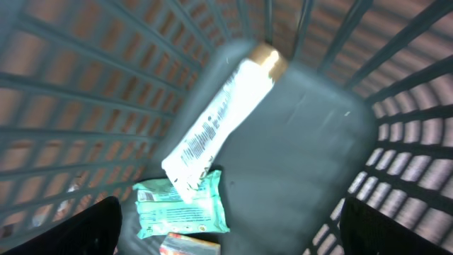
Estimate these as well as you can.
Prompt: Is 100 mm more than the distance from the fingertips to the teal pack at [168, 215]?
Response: no

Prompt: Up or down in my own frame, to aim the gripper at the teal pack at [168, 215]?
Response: down

